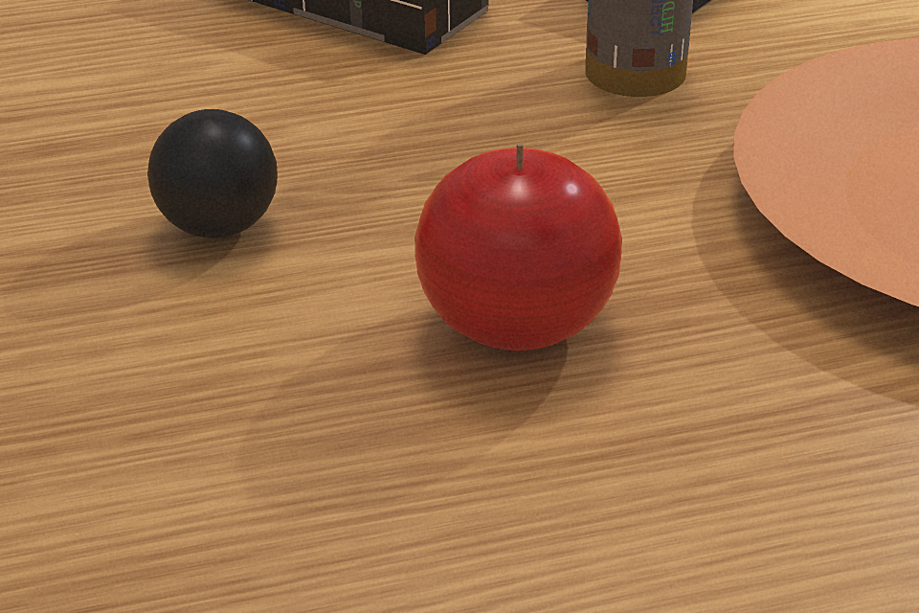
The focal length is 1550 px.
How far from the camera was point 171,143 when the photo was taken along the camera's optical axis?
66.4cm

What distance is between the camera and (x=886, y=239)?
26.89 inches

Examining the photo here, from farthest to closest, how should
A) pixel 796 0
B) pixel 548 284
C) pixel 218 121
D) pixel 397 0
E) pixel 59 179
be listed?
pixel 796 0 → pixel 397 0 → pixel 59 179 → pixel 218 121 → pixel 548 284

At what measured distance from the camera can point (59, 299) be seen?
2.164 ft

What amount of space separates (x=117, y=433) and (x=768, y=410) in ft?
0.82

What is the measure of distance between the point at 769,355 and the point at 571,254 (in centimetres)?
10.0

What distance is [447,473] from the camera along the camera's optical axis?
22.49 inches

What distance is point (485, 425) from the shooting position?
592mm

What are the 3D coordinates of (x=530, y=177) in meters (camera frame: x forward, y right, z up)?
(0.592, 0.027, 0.049)

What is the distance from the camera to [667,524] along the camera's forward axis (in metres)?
0.55

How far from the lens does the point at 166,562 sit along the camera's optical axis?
536 millimetres

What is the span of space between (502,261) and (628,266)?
0.365 feet

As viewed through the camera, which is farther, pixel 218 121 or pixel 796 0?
pixel 796 0

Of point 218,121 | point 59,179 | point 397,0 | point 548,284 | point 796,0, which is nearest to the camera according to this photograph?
point 548,284

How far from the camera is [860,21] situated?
0.86m

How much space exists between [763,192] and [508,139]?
0.14 meters

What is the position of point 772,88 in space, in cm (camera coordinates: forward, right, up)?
(75.4, 15.2, 10.6)

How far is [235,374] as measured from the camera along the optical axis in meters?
0.62

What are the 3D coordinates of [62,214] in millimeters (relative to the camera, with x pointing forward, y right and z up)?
(712, -182, 42)

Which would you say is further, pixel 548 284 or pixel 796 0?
pixel 796 0

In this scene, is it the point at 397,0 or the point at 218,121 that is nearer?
the point at 218,121

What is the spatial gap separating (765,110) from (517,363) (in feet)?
0.68

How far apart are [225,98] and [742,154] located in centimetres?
26.9
